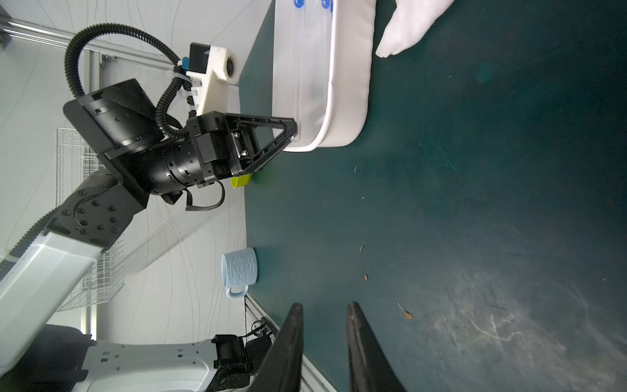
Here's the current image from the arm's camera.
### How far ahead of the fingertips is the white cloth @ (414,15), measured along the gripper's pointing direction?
Estimated 17.9 centimetres.

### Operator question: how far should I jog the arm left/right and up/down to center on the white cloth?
8.3 centimetres to the right and 13.1 centimetres up should do it.

